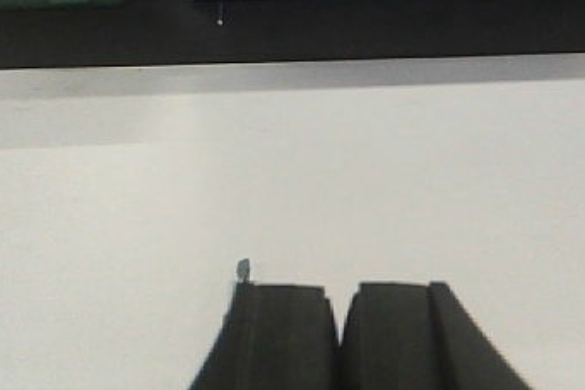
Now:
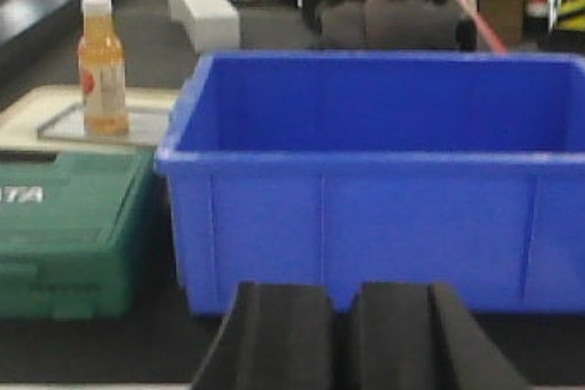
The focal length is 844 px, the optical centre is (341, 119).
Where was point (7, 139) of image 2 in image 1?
out of view
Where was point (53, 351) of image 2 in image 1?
[52, 34]
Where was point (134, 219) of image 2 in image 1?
out of view
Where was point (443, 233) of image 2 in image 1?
out of view
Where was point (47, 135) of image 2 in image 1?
out of view
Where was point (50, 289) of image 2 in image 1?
out of view
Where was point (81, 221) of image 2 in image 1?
out of view
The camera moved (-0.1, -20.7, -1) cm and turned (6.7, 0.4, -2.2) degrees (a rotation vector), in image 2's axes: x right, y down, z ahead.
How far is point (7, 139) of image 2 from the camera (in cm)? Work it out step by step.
Match in image 1: out of view, so can't triangulate
Estimated depth ≈ 118.8 cm
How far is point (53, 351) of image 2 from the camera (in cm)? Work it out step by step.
Match in image 1: (52, 34)
Lens distortion: small
Without the rotation = (52, 34) rotated by (-6.7, -0.4, 2.2) degrees = (49, 122)
Parallax in y = 122 - 351 = -229 px
Pixels from centre = 122 - 119 = 3 px
Depth = (focal length × move down - pixels from centre × move ahead) / parallax = (844 × (-20.7) - 3 × (-1)) / (-229) = (-17470.8 - (-3)) / (-229) = -17467.8 / (-229) = 76.3 cm
